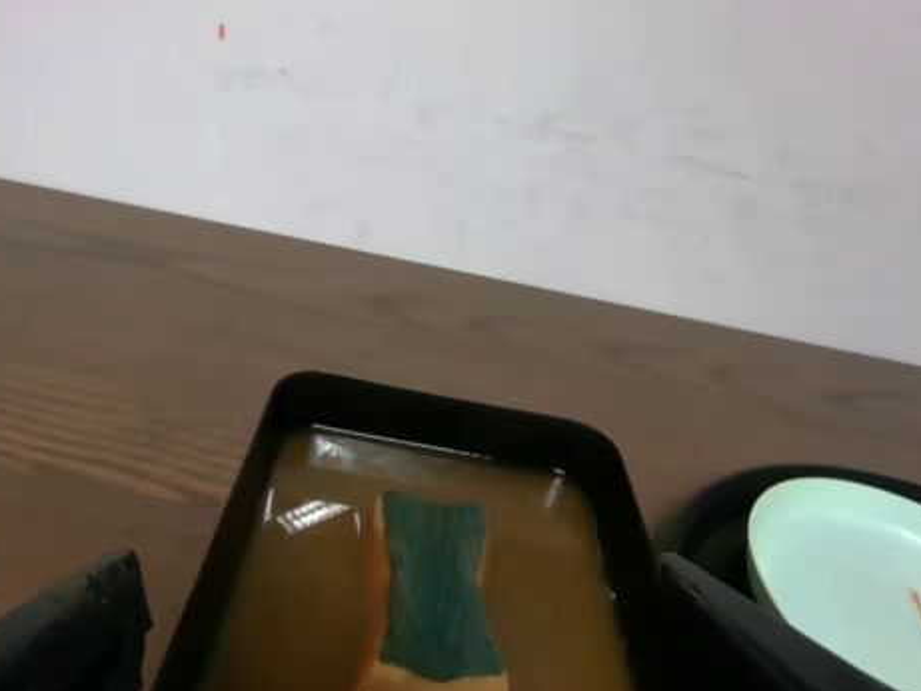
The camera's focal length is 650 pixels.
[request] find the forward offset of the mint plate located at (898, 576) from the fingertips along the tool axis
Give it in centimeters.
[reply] Roughly 19.0 cm.
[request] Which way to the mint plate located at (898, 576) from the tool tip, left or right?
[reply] Right.
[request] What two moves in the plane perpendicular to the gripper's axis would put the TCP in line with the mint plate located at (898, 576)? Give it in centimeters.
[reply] Right: 27.3 cm, down: 18.8 cm.
